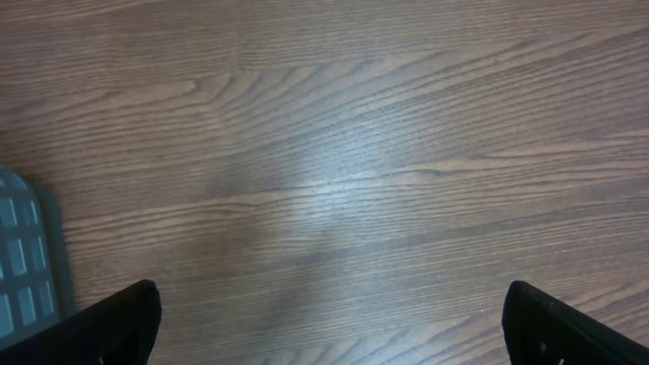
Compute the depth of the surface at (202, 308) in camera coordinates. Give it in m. 0.322 metres
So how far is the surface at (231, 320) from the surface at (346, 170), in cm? 18.8 centimetres
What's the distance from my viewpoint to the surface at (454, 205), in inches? 13.7 inches
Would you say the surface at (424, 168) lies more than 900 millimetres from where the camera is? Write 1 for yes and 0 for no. 0
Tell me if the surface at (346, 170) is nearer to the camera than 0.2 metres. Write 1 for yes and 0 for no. 0
